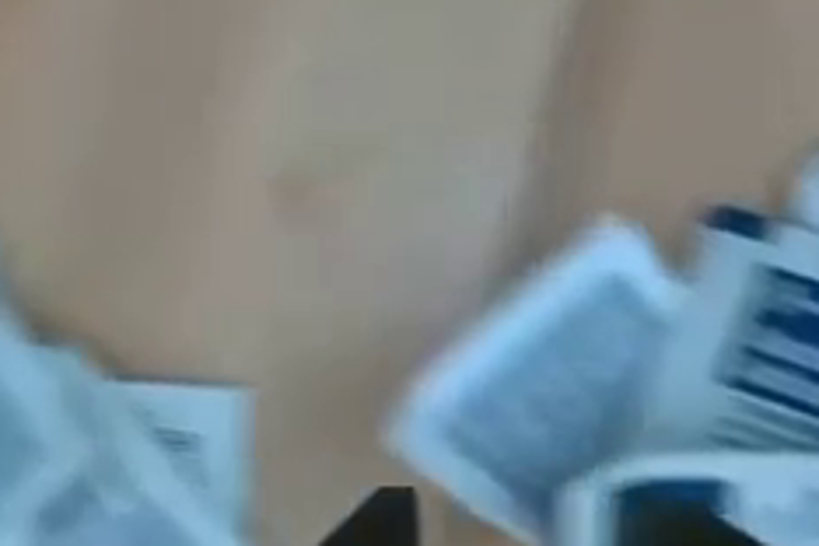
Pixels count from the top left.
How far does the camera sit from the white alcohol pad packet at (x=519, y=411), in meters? about 0.171 m
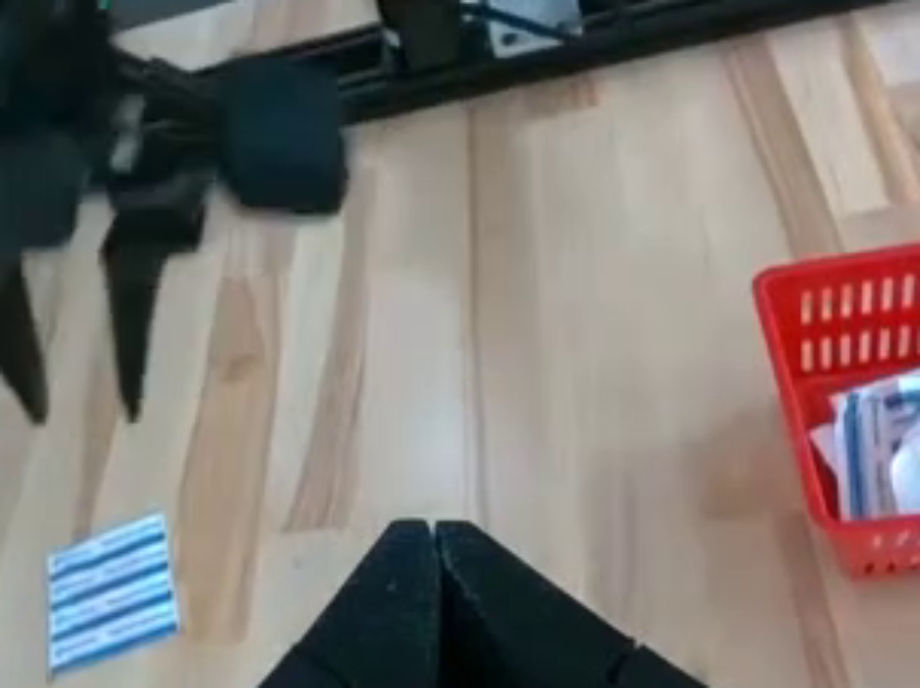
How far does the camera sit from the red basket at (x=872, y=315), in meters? about 0.371 m
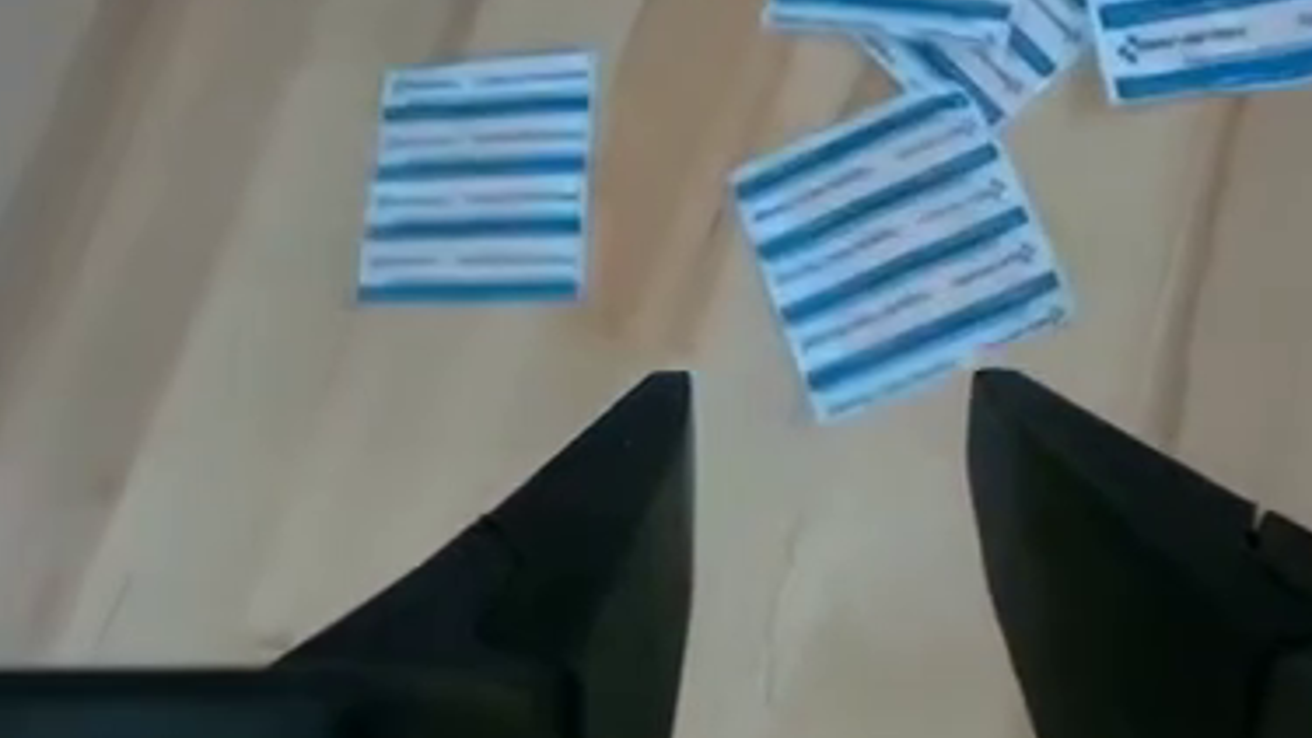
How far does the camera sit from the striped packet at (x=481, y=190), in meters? about 0.286 m
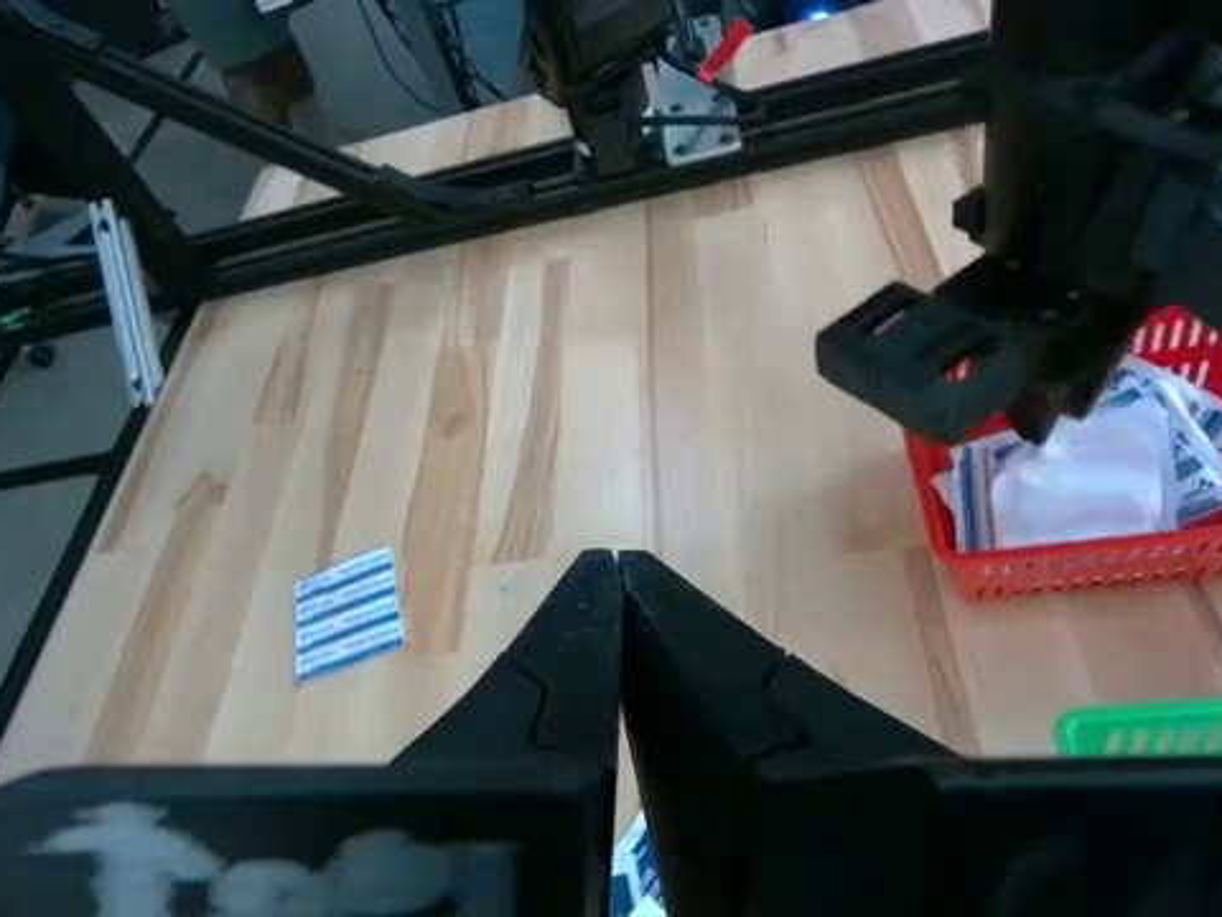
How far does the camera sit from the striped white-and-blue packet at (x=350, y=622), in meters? about 0.438 m
